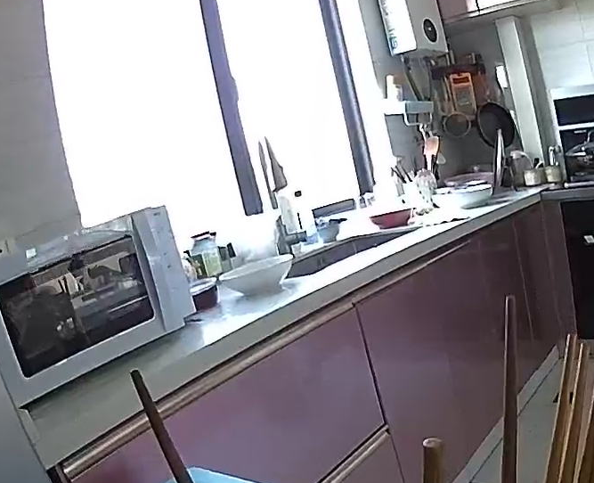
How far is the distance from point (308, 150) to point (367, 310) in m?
1.162

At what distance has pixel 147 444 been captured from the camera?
2.563 ft

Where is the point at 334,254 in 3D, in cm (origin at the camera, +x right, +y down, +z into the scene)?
(11.7, 4.1, 172.7)

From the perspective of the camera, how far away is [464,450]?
151.4cm

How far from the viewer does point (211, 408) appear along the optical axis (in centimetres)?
88.1

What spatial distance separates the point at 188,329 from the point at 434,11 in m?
2.147

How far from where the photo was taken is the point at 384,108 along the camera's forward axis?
7.808 feet

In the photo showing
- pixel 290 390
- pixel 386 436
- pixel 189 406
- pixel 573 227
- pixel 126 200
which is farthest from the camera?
pixel 573 227

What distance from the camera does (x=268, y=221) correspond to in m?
1.684

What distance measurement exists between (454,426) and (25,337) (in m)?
1.197

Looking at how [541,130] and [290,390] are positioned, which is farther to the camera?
[541,130]

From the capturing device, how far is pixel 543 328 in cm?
212.6

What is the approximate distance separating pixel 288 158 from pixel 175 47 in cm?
65.0

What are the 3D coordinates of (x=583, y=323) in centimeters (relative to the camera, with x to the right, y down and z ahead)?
(125.4, 32.3, 215.4)

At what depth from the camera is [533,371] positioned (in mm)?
2004

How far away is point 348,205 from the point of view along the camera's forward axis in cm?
239.2

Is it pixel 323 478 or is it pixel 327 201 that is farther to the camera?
pixel 327 201

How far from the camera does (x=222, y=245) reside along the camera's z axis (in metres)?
1.665

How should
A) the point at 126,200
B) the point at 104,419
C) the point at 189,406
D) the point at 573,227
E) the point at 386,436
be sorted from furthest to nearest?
the point at 573,227 → the point at 126,200 → the point at 386,436 → the point at 189,406 → the point at 104,419

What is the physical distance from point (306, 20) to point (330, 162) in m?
0.673

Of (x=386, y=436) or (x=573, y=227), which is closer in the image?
(x=386, y=436)

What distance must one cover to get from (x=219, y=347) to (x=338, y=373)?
12.85 inches

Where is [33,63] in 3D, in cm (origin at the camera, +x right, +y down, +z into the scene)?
(-70.1, -50.3, 127.3)
